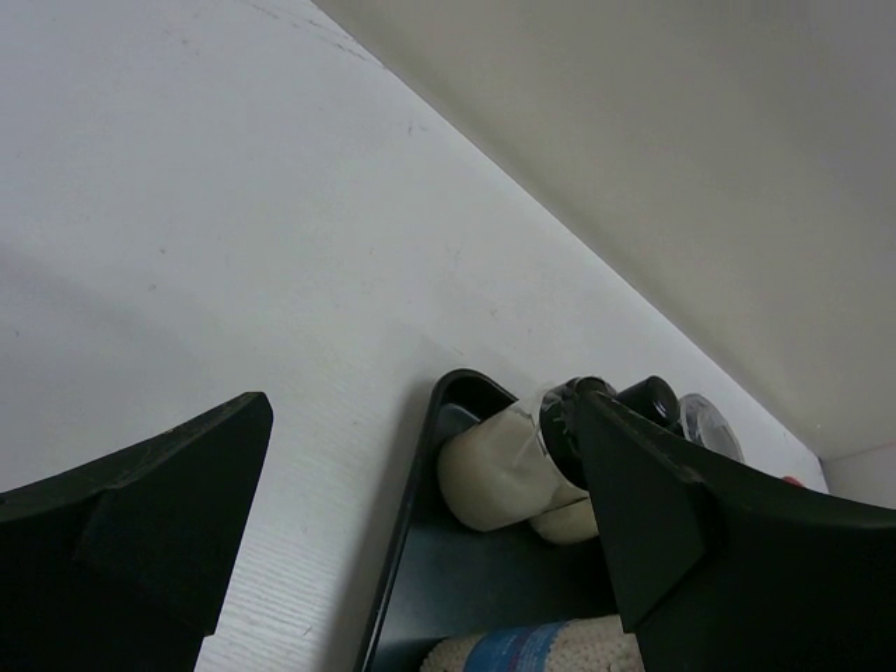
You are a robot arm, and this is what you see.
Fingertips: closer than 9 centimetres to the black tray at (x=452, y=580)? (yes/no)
no
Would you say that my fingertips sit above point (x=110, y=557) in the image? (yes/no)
yes
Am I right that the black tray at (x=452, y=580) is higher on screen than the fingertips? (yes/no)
no
